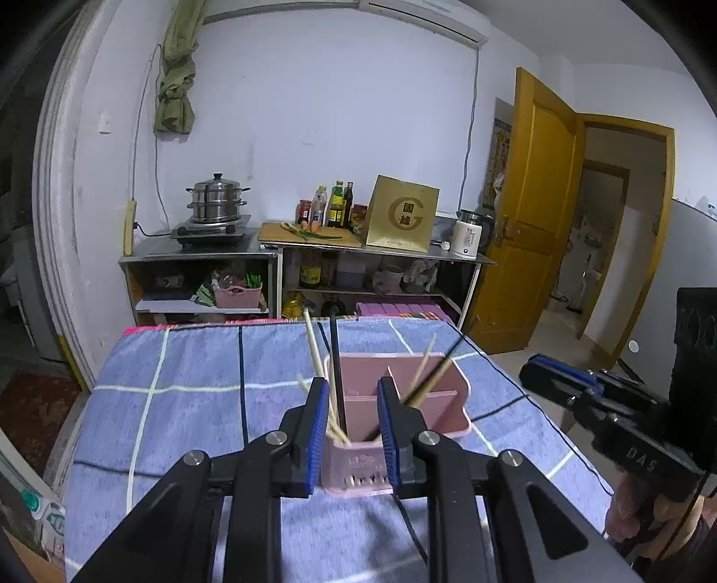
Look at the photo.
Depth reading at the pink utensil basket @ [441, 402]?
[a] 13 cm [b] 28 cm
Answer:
b
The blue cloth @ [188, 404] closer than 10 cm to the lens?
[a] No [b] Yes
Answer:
a
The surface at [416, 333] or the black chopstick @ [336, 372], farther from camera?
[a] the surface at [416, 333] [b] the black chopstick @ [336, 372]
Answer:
a
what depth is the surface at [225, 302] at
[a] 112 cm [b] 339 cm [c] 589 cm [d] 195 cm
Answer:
a
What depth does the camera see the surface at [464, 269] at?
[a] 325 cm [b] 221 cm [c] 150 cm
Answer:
c
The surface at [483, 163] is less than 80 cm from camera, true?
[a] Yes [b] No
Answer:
b
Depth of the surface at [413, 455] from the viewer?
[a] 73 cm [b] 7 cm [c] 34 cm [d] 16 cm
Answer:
b
